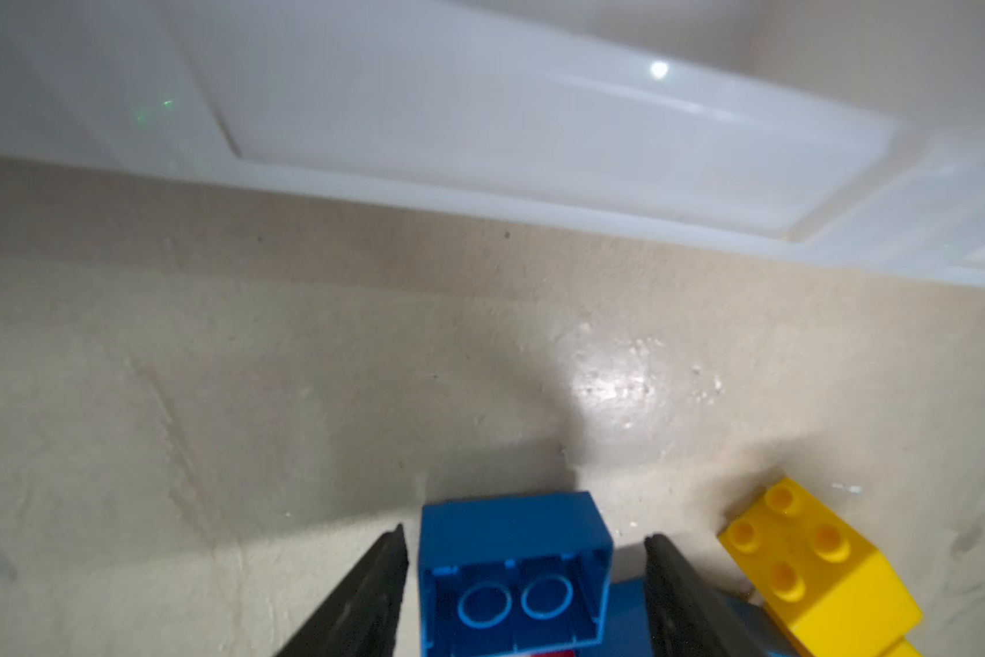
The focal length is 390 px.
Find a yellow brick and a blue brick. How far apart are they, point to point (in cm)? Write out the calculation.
Yellow brick: pixel (813, 572), depth ≈ 11.0 cm
Blue brick: pixel (512, 578), depth ≈ 9.9 cm
Gap across the image ≈ 8.5 cm
Depth gap = 11.0 - 9.9 = 1.1 cm
Distance = √(gap across the image² + depth gap²) = √(8.5² + 1.1²) = 8.6 cm
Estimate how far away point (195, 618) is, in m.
0.108
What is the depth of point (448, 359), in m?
0.100
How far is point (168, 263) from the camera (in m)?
0.083
